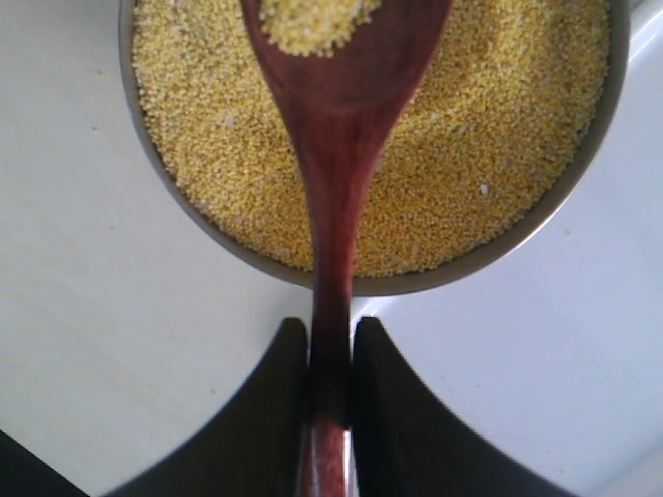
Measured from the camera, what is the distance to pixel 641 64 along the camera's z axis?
0.213 m

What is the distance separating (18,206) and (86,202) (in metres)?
0.036

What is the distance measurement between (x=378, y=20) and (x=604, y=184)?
166 mm

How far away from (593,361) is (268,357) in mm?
216

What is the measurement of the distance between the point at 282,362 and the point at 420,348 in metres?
0.178

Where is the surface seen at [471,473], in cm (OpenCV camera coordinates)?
(1.8, 3.1, 6.5)

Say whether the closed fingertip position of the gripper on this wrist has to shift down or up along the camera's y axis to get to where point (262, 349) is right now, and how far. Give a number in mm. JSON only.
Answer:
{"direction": "down", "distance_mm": 33}

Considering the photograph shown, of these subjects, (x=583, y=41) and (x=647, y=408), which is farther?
(x=647, y=408)

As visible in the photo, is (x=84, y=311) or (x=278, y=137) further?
(x=84, y=311)

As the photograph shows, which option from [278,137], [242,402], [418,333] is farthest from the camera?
[418,333]

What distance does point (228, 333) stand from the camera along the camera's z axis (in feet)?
0.881

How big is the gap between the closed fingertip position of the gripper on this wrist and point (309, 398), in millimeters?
15

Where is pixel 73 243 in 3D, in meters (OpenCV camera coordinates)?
(-0.129, 0.009, 0.260)

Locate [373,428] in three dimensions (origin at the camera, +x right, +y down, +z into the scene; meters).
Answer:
(0.008, 0.034, 0.087)

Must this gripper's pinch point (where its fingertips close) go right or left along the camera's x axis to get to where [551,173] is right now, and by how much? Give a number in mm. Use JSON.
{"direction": "right", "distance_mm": 74}

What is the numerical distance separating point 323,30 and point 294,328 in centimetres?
6.5

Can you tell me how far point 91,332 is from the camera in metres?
0.275

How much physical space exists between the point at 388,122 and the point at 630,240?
17.9 centimetres

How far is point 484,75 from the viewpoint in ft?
0.525

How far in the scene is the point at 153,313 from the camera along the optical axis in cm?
26.9

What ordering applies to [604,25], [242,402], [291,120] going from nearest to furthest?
[242,402] → [291,120] → [604,25]

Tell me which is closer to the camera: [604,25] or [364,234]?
[604,25]

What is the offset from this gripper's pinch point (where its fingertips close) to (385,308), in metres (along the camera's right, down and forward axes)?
(0.029, 0.009, 0.135)

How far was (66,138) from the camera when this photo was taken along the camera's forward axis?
244mm

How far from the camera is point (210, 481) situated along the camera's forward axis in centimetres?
6.0

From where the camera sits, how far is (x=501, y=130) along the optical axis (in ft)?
0.546

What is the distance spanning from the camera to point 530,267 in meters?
0.243
